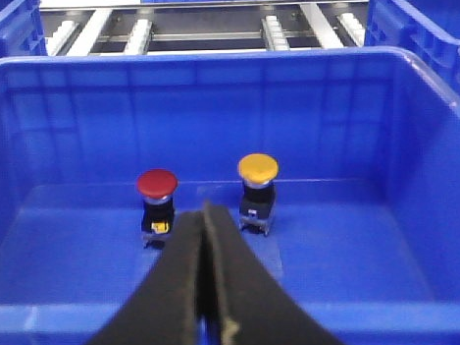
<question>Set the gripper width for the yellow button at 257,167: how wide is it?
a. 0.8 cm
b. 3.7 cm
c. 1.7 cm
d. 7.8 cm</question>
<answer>b</answer>
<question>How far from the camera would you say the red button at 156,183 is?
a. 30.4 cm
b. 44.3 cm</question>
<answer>b</answer>
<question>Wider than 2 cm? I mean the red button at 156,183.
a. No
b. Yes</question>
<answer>b</answer>
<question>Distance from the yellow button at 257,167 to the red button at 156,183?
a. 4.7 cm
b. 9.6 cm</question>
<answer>b</answer>
